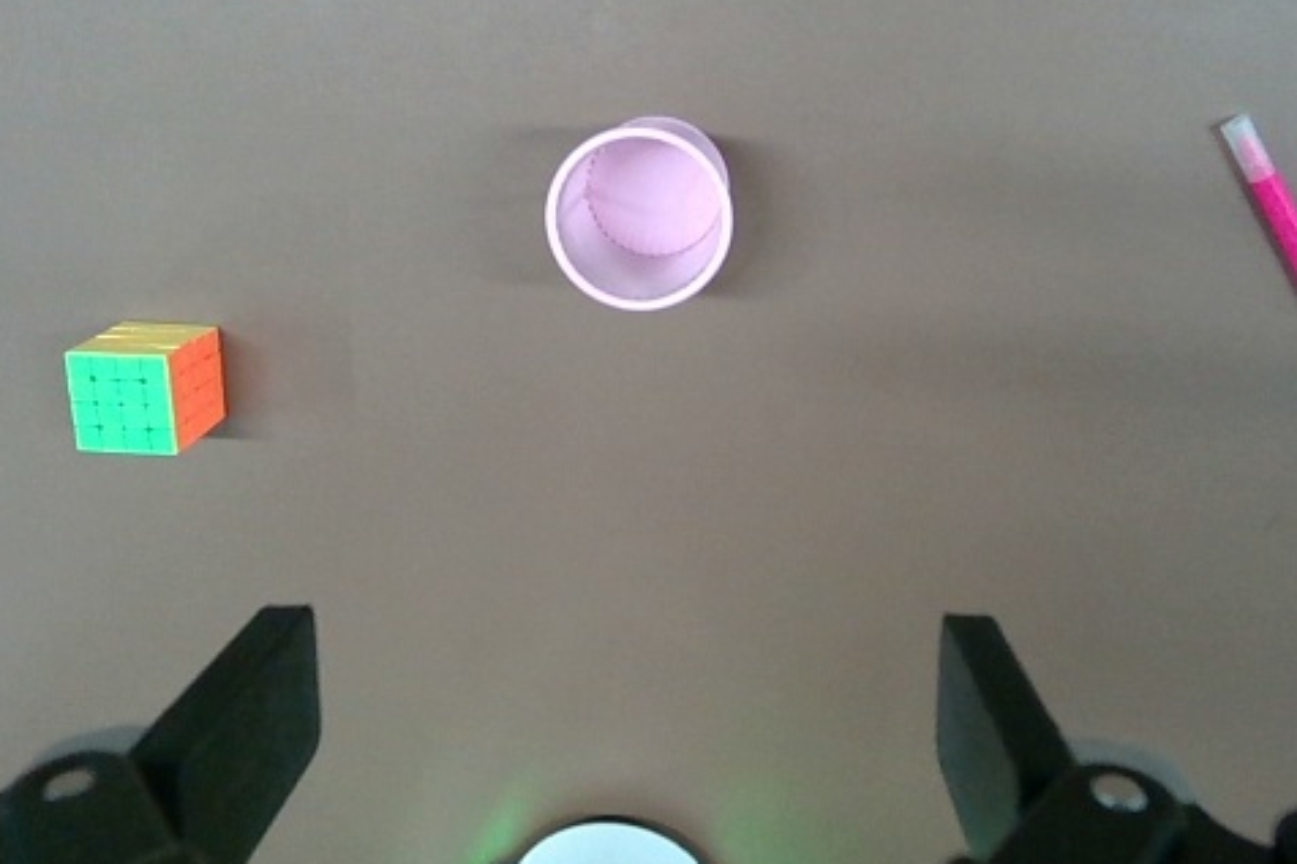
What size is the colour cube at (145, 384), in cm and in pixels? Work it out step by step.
True span ≈ 7.9 cm
Opposite edges: (145, 322), (145, 453)
Span in pixels = 453 - 322 = 131 px
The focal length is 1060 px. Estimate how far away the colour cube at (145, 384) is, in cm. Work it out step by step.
Depth = focal length · true span / span in pixels = 1060 · 7.9 / 131 = 63.9 cm
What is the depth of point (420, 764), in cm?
70.7
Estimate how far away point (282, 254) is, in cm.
62.6
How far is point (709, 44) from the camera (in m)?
0.583
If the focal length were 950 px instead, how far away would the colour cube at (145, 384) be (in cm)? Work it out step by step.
Depth = focal length · true span / span in pixels = 950 · 7.9 / 131 = 57.3 cm
